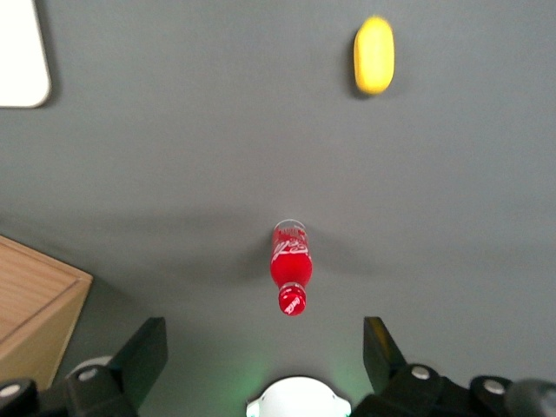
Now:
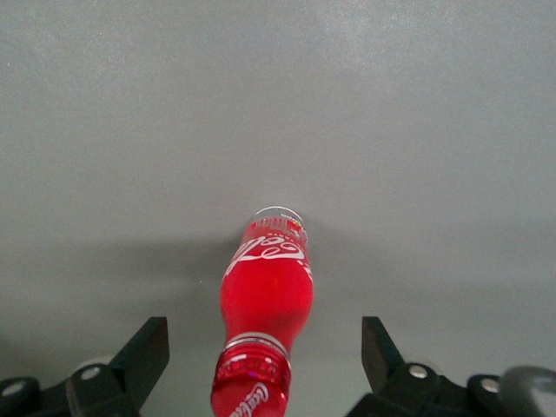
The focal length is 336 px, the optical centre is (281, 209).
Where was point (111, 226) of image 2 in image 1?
[191, 229]
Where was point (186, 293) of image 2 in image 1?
[233, 268]
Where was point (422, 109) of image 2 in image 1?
[372, 166]
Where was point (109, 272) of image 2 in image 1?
[188, 256]
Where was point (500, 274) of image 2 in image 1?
[416, 259]
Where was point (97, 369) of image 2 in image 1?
on the gripper
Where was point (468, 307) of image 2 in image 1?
[398, 278]
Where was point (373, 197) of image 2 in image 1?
[344, 215]
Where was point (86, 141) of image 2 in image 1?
[179, 181]
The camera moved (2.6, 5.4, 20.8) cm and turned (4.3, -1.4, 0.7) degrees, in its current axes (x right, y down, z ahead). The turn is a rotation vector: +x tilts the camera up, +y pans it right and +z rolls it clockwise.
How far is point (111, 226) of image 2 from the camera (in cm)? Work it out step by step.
Match in image 1: (191, 229)
Lens distortion: small
Corrected for the turn = (191, 229) rotated by (-4.3, 1.4, -0.7) degrees = (200, 255)
Parallax in x = 200 − 111 = 89 px
Pixels from centre = 200 − 281 = -81 px
Depth = (focal length × move right − pixels from centre × move ahead) ÷ parallax = (336 × 2.6 − (-81) × 20.8) ÷ 89 = (873.6 − (-1684.8)) ÷ 89 = 2558.4 ÷ 89 = 28.7 cm
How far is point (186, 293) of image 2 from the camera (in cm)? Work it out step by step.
Match in image 1: (233, 268)
Lens distortion: small
Corrected for the turn = (233, 268) rotated by (-4.3, 1.4, -0.7) degrees = (242, 295)
Parallax in x = 242 − 186 = 56 px
Pixels from centre = 242 − 281 = -39 px
Depth = (focal length × move right − pixels from centre × move ahead) ÷ parallax = (336 × 2.6 − (-39) × 20.8) ÷ 56 = (873.6 − (-811.2)) ÷ 56 = 1684.8 ÷ 56 = 30.1 cm
